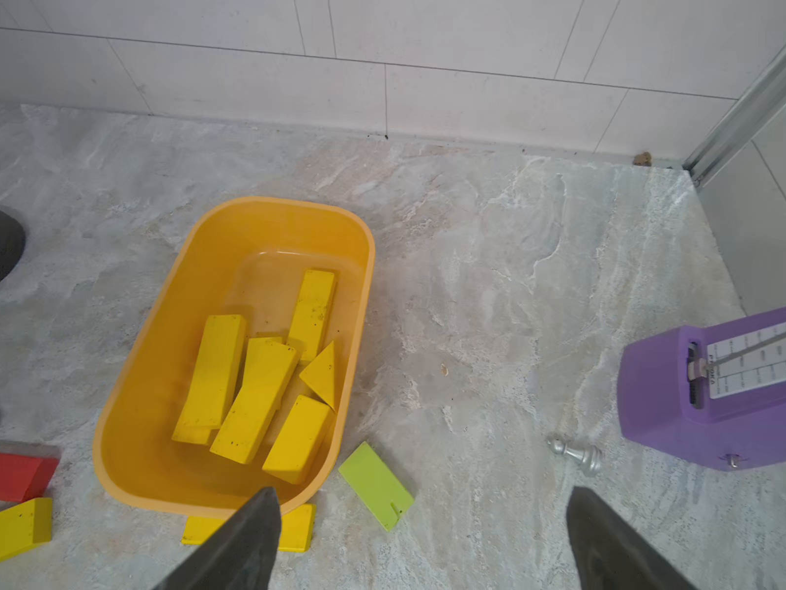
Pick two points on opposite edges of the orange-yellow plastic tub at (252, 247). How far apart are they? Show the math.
True span ~ 24.7 cm
Opposite edges: (204, 515), (262, 197)
Apparent span = sqrt((262 - 204)**2 + (515 - 197)**2) = 323 px
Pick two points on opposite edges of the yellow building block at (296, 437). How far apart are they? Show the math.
True span ~ 3.3 cm
Opposite edges: (280, 430), (317, 448)
Apparent span = sqrt((317 - 280)**2 + (448 - 430)**2) = 41 px
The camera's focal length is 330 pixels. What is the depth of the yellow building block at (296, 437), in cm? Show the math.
Depth = focal length * true span / apparent span = 330 * 3.3 / 41 = 26.6 cm
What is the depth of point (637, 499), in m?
0.287
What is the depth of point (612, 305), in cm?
36.6
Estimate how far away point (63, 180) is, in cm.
39.9
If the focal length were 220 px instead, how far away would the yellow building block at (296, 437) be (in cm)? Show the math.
Depth = focal length * true span / apparent span = 220 * 3.3 / 41 = 17.7 cm
